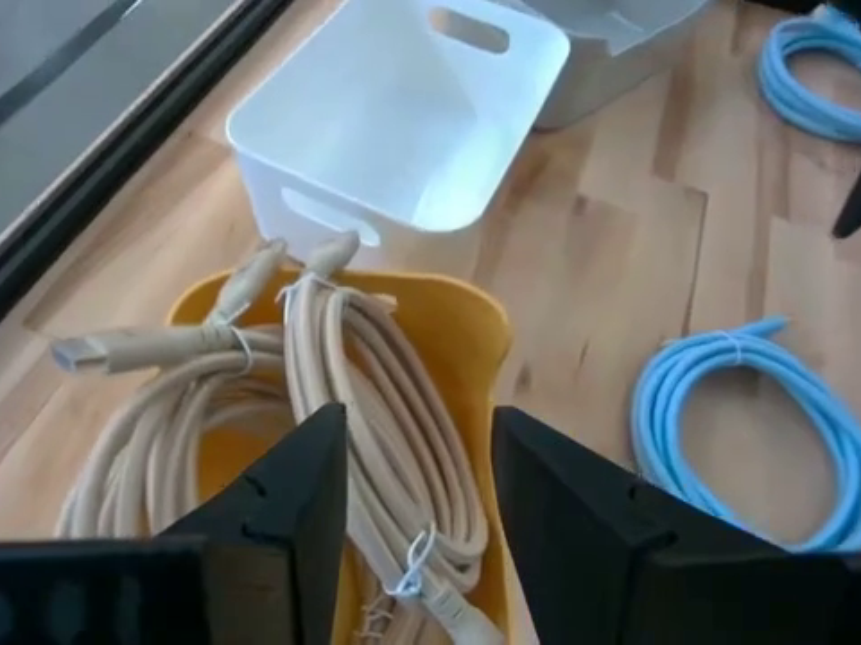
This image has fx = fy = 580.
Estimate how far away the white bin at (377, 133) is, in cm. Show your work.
Real span ≈ 15.8 cm
Opposite edges: (282, 64), (499, 180)
Span in the image = √((499 - 282)² + (180 - 64)²) = 246 px
Depth = focal length × real span / span in the image = 580 × 15.8 / 246 = 37.3 cm
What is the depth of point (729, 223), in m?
0.397
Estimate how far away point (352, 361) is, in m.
0.264
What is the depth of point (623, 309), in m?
0.355
